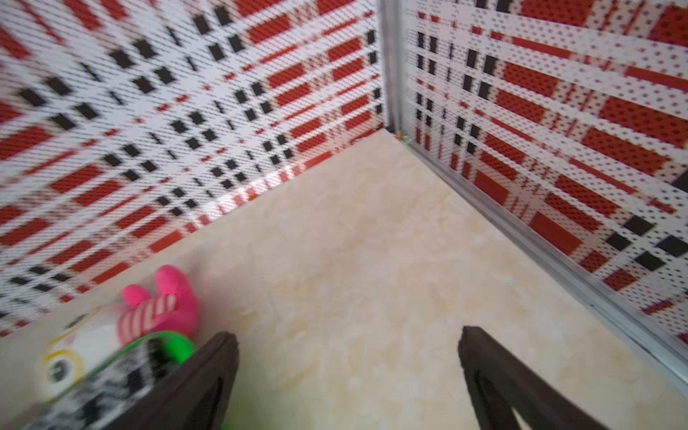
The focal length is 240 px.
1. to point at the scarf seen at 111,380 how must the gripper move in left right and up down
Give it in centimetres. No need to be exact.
Left by 23cm, down by 15cm
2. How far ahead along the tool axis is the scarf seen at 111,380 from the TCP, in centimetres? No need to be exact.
Roughly 8cm
